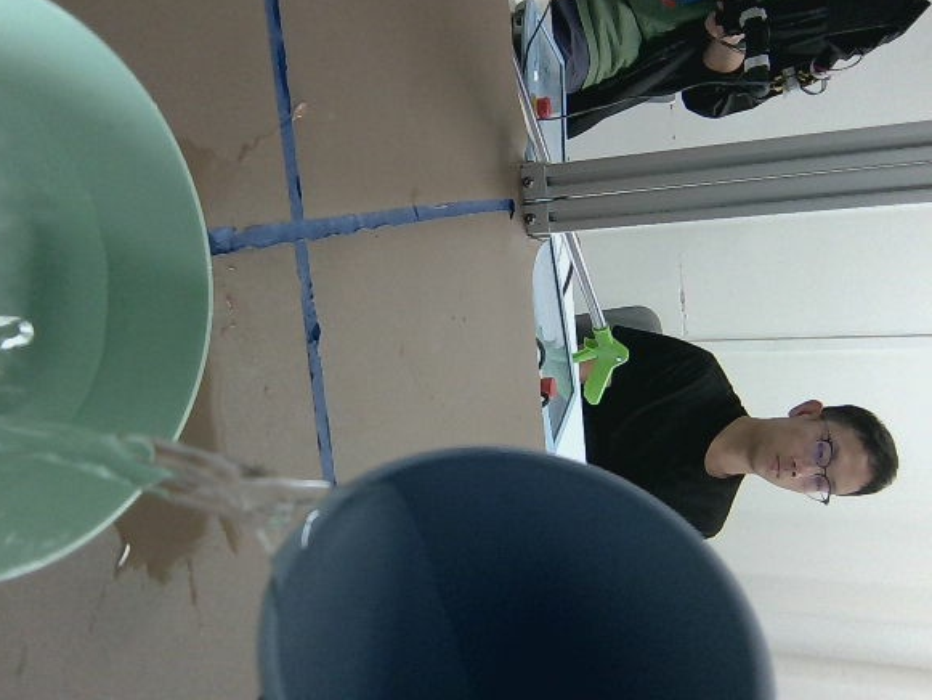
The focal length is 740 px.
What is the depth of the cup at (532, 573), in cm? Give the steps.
Actual span ≈ 9.8 cm
Endpoints: (273, 573), (730, 573)
Span in pixels = 730 − 273 = 457 px
Depth = focal length × actual span ÷ span in pixels = 740 × 9.8 ÷ 457 = 15.9 cm
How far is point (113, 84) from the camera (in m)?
0.176
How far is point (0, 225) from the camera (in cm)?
18.5
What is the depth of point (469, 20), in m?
0.561
